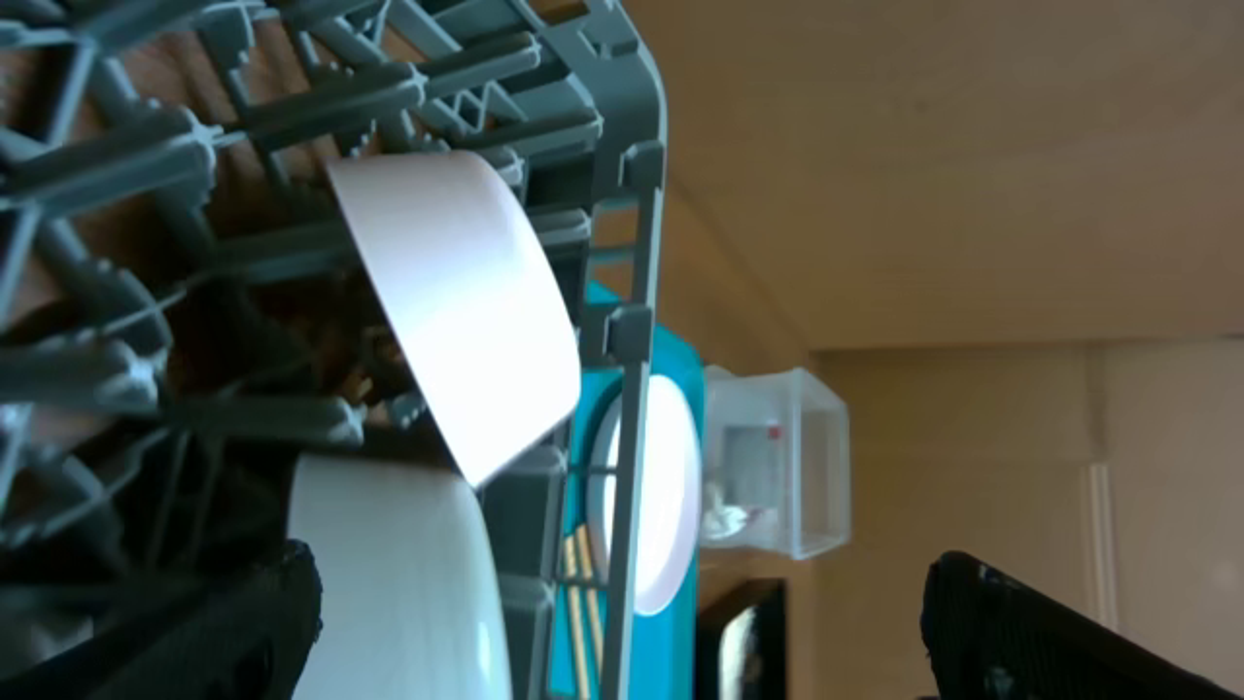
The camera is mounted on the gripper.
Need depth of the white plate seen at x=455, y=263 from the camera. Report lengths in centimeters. 17.2
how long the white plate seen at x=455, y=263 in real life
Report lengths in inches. 3.8
